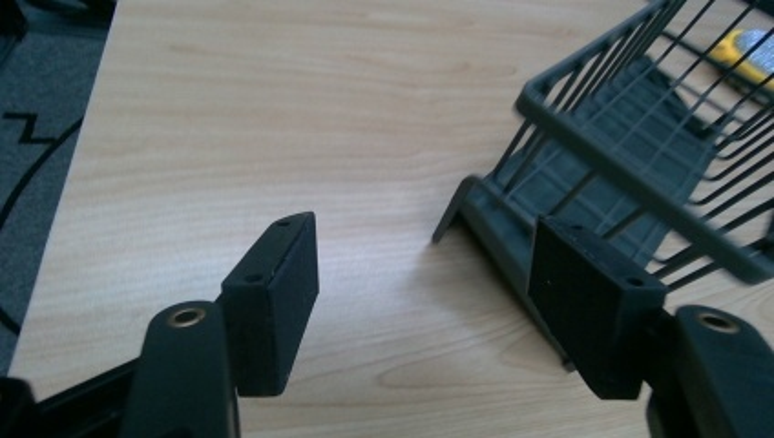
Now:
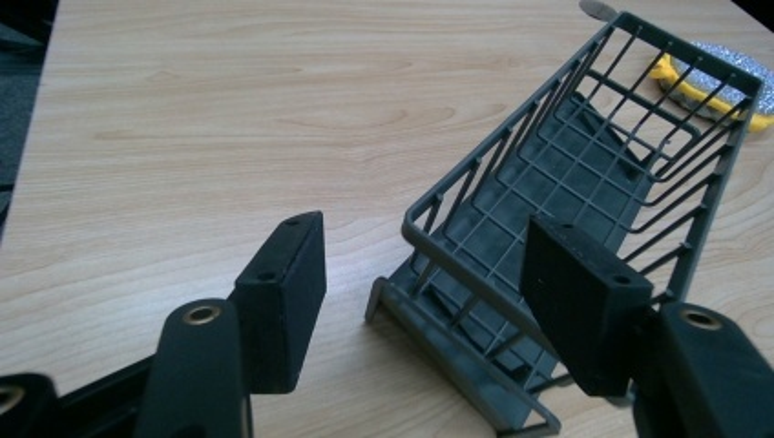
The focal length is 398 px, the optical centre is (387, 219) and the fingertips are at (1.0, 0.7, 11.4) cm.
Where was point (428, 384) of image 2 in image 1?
[496, 306]
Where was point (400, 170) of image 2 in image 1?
[464, 114]
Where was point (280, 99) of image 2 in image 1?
[347, 38]
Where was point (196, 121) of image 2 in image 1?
[267, 46]
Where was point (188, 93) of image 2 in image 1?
[260, 22]
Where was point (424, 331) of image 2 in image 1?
[506, 242]
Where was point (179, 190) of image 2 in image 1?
[251, 105]
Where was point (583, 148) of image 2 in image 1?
[654, 103]
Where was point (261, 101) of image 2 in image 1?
[329, 37]
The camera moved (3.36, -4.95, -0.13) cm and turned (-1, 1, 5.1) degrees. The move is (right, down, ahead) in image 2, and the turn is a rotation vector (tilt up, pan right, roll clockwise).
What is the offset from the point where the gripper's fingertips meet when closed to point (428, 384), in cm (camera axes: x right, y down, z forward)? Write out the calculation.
Match in image 1: (496, 306)
Lens distortion: small
Without the rotation = (496, 306) rotated by (1, -1, -5.1) degrees = (495, 289)
Parallax in y = 289 - 384 = -95 px
Pixels from centre = 289 - 219 = 70 px
Depth = (focal length * move down - pixels from centre * move ahead) / parallax = (398 * (-4.95) - 70 * (-0.13)) / (-95) = (-1970.1 - (-9.1)) / (-95) = -1961 / (-95) = 20.6 cm
Right of the camera = (x - centre x) * depth / focal length = (428 - 387) * 20.6 / 398 = 2.1 cm
Down from the camera = (y - centre y) * depth / focal length = (384 - 219) * 20.6 / 398 = 8.5 cm
Offset = (right, down, depth) - fingertips = (2.1, 8.5, 20.6) - (1.0, 0.7, 11.4) = (1.1, 7.8, 9.2) cm
Would the fingertips close on that exact spot? no
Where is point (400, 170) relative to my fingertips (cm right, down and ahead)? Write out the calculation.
Match in image 1: (464, 114)
Lens distortion: small
Without the rotation = (464, 114) rotated by (1, -1, -5.1) degrees = (447, 101)
Parallax in y = 101 - 170 = -69 px
Pixels from centre = 101 - 219 = -118 px
Depth = (focal length * move down - pixels from centre * move ahead) / parallax = (398 * (-4.95) - (-118) * (-0.13)) / (-69) = (-1970.1 - 15.34) / (-69) = -1985.44 / (-69) = 28.8 cm
Right of the camera = (x - centre x) * depth / focal length = (400 - 387) * 28.8 / 398 = 0.9 cm
Down from the camera = (y - centre y) * depth / focal length = (170 - 219) * 28.8 / 398 = -3.5 cm
Offset = (right, down, depth) - fingertips = (0.9, -3.5, 28.8) - (1.0, 0.7, 11.4) = (-0.1, -4.2, 17.4) cm
Would the fingertips close on that exact spot? no
